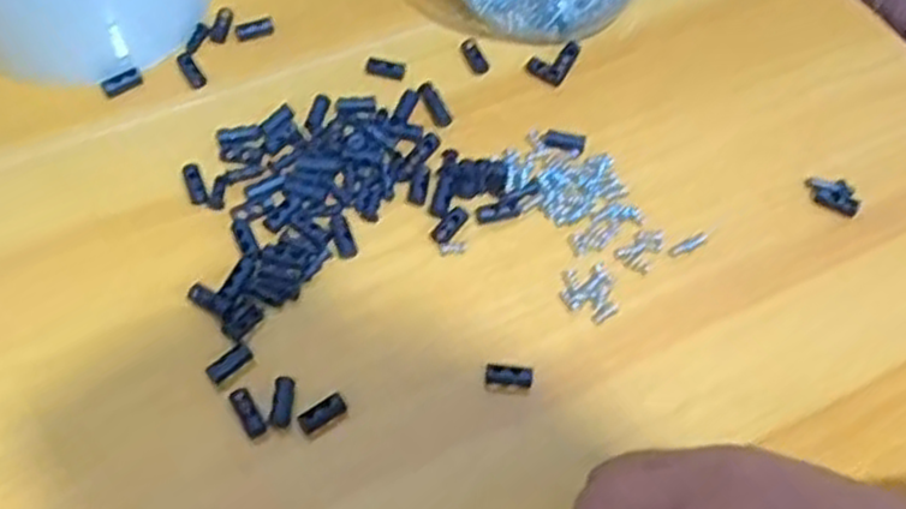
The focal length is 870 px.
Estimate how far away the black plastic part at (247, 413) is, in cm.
32.1
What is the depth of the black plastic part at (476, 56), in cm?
42.4
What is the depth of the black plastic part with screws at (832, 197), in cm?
38.9
